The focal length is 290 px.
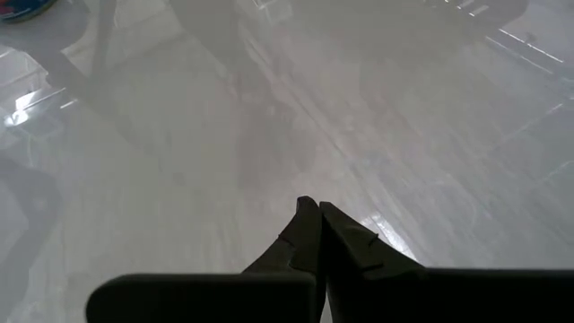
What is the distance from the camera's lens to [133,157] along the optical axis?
0.666 feet

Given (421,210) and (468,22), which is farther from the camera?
(468,22)

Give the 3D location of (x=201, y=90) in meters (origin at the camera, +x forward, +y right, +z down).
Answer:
(0.229, -0.072, -0.058)

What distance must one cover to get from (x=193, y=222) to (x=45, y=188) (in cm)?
12.6

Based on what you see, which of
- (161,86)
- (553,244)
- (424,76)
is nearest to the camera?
(553,244)

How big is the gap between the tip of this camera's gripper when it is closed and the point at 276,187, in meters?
0.062

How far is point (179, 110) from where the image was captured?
0.723 ft

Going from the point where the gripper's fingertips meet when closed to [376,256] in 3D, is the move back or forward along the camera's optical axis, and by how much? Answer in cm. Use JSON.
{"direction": "back", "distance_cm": 4.5}

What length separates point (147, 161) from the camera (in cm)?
19.8

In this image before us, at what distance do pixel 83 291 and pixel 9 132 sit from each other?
0.186 metres

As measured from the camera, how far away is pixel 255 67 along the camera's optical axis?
231mm

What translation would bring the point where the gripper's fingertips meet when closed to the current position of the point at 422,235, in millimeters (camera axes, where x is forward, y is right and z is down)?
(29, 53, 17)

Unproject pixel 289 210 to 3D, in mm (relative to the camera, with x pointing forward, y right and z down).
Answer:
(159, -1, 26)

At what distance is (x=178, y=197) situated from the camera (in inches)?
6.97

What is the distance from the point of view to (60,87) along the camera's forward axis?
26.9 centimetres

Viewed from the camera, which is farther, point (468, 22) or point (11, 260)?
point (468, 22)

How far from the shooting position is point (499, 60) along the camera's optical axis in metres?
0.188

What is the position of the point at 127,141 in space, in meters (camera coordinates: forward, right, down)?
(0.213, -0.122, -0.016)

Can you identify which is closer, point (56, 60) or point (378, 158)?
point (378, 158)

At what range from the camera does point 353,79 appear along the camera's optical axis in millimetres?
203

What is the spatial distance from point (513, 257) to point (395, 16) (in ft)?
0.635

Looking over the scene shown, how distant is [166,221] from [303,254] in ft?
0.428

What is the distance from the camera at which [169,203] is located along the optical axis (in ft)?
0.578

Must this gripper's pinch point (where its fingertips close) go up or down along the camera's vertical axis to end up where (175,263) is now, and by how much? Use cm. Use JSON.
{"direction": "down", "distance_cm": 3.6}

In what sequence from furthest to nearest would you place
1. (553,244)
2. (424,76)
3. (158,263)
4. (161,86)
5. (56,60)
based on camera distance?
(56,60) > (161,86) > (424,76) > (158,263) > (553,244)

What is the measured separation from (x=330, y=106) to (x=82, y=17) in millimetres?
338

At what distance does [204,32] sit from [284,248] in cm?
26.4
